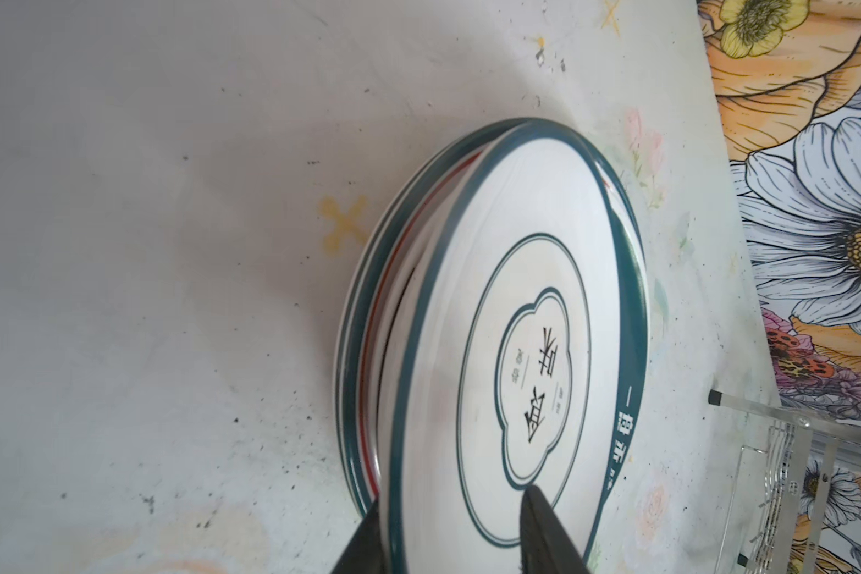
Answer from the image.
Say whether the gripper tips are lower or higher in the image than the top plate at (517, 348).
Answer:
The gripper tips are lower in the image.
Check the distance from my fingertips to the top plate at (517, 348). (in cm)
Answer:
My estimate: 7.8 cm.
